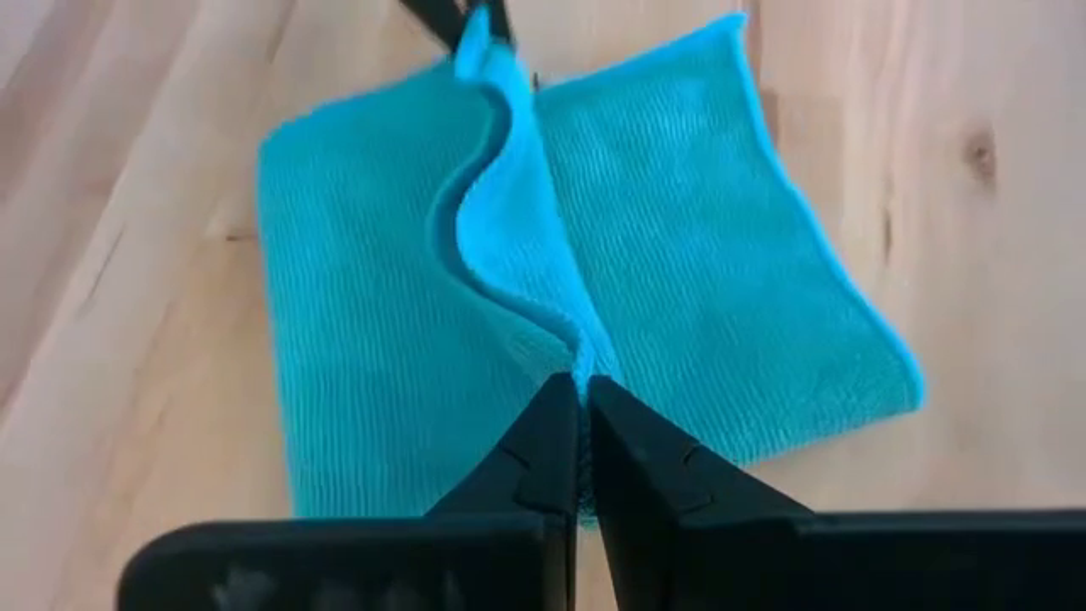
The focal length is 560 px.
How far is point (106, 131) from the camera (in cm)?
22.6
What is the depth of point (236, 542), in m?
0.03
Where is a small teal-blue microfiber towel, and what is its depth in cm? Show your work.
Pixel: (443, 297)
Endpoints: (268, 290), (807, 207)
Apparent span = sqrt((807 - 268)**2 + (290 - 207)**2) = 545 px
Actual span ~ 17.2 cm
Depth = focal length * actual span / apparent span = 560 * 17.2 / 545 = 17.7 cm
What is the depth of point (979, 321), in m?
0.16
